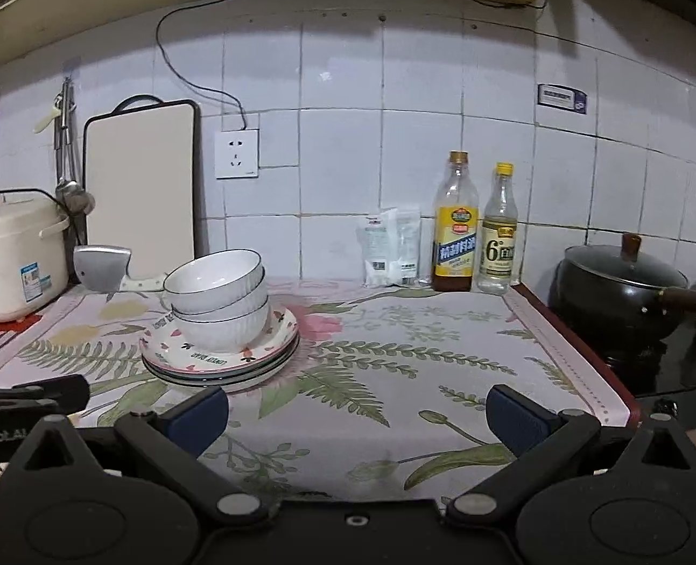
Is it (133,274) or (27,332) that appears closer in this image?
(27,332)

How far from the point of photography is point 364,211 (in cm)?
74.9

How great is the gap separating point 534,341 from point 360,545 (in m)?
0.569

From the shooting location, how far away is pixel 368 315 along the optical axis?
0.628 m

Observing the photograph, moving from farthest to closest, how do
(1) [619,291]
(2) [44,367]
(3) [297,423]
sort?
(1) [619,291] → (2) [44,367] → (3) [297,423]

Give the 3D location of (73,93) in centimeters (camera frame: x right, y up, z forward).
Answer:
(-60.1, 42.1, 65.3)

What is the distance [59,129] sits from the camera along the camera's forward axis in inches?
25.60

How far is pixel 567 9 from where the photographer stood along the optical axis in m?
0.589

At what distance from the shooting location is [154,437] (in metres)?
0.075

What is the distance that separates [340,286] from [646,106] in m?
0.793

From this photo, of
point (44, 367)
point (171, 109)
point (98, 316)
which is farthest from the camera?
point (171, 109)

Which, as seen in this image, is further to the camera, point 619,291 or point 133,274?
point 133,274

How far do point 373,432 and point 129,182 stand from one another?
0.660 meters

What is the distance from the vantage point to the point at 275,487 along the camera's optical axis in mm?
352

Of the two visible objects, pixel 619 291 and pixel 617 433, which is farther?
pixel 619 291

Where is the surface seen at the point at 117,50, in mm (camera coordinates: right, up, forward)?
(-480, 488, 631)

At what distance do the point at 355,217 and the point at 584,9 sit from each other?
68.1 cm

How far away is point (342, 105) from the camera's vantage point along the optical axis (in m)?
0.683

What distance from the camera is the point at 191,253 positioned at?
72.1 centimetres

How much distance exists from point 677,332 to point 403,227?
64.7 centimetres

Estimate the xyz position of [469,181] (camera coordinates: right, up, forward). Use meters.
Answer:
(0.218, 0.185, 0.687)

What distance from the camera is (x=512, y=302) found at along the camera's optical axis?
683mm

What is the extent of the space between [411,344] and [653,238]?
689 millimetres
